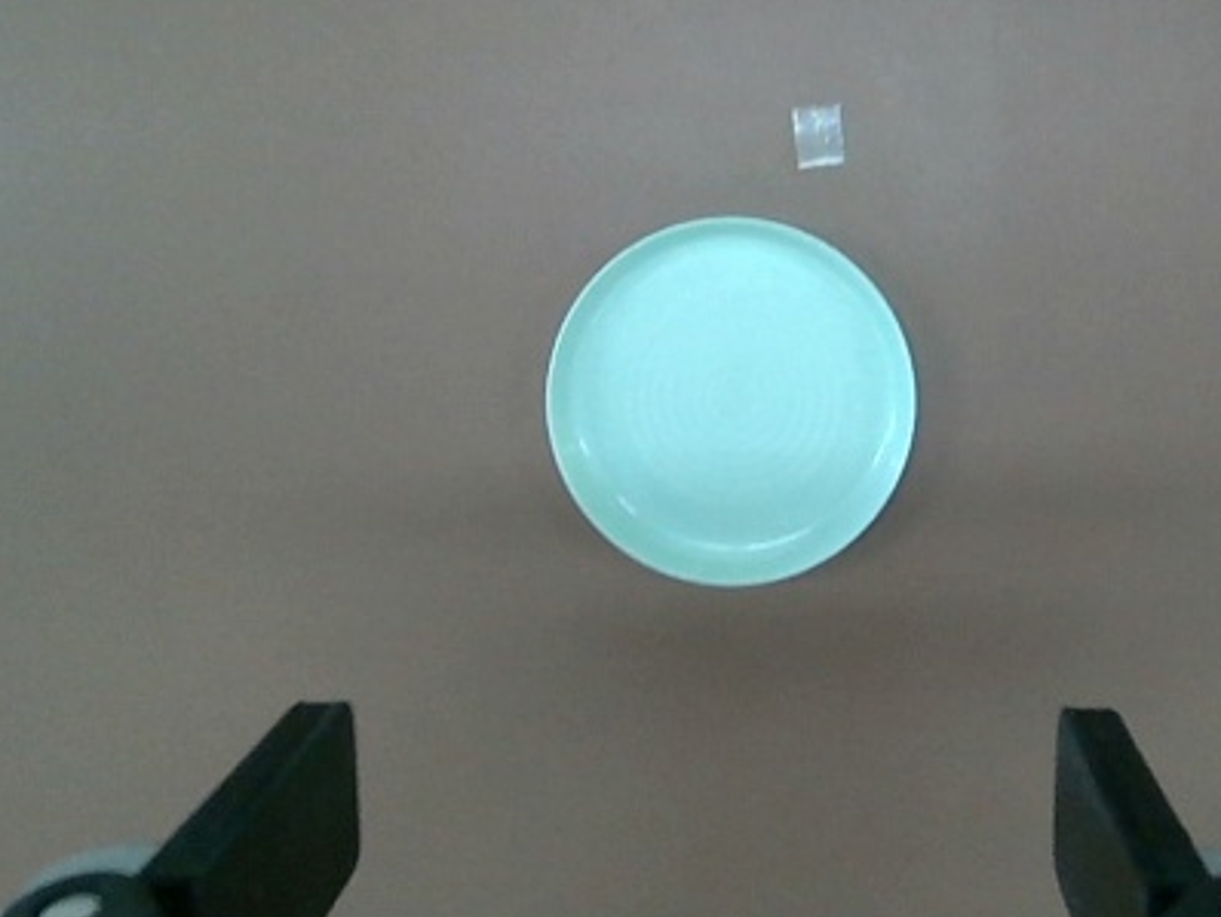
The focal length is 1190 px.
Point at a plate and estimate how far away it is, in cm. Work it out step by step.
Pixel: (731, 394)
Edge pixels: (547, 401), (915, 401)
Span in the image = 915 - 547 = 368 px
True span ≈ 18.5 cm
Distance = focal length × true span / span in the image = 1190 × 18.5 / 368 = 59.8 cm
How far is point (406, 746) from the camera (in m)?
0.62
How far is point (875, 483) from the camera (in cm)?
59.7
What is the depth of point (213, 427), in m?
0.62
